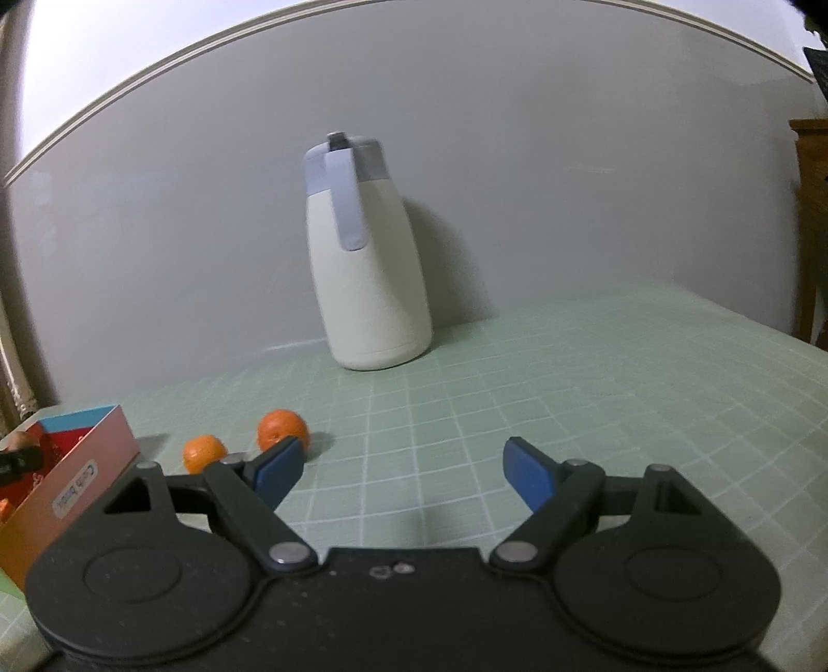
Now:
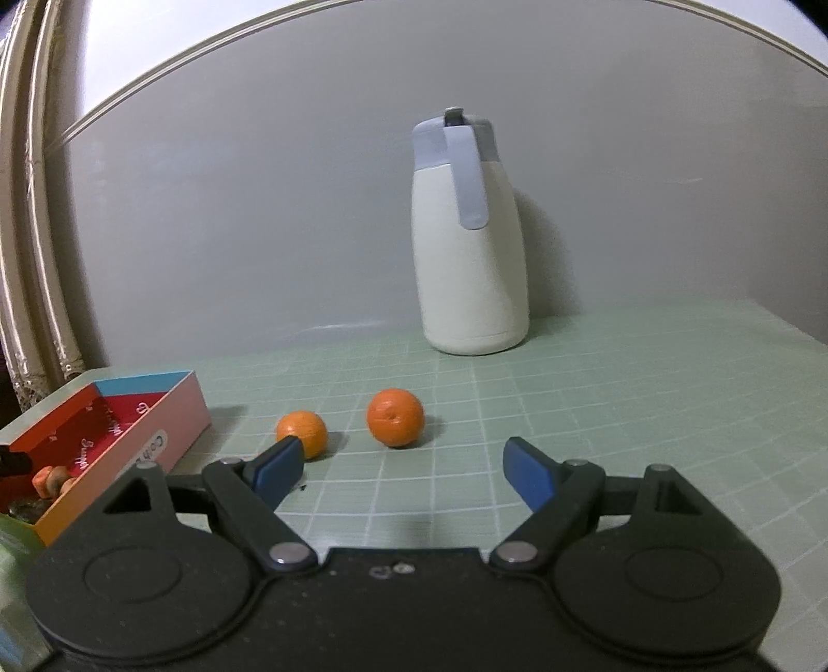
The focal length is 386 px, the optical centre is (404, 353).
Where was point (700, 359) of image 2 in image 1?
[608, 353]
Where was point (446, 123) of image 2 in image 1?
[331, 147]
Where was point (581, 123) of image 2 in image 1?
[480, 128]
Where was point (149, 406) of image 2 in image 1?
[80, 439]
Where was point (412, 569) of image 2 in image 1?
on the gripper
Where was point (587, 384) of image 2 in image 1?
[480, 389]
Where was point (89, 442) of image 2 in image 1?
[39, 476]
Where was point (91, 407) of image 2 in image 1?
[39, 443]
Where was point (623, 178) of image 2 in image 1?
[527, 178]
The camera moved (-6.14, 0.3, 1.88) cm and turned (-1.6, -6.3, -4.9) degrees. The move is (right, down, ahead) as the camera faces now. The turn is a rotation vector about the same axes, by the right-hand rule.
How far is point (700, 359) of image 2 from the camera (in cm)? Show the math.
Match in image 1: (608, 353)
Lens distortion: too large to triangulate
Depth by eye ≈ 31.7 cm
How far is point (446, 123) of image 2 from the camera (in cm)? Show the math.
Match in image 1: (331, 147)
Lens distortion: too large to triangulate
Depth by eye ≈ 34.3 cm
